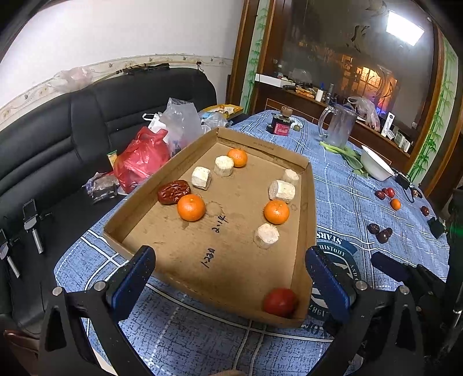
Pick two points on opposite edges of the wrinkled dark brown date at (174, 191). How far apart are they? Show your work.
True span ≈ 4.4 cm
Edges: (157, 199), (189, 185)
Span in the image = √((189 − 157)² + (199 − 185)²) = 35 px
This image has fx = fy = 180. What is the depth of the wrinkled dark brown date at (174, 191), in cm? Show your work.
Depth = focal length × true span ÷ span in the image = 180 × 4.4 ÷ 35 = 22.6 cm
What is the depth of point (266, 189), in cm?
28.6
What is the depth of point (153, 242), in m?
0.180
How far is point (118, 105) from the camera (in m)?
0.726
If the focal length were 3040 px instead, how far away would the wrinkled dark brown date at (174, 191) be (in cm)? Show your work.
Depth = focal length × true span ÷ span in the image = 3040 × 4.4 ÷ 35 = 382.2 cm
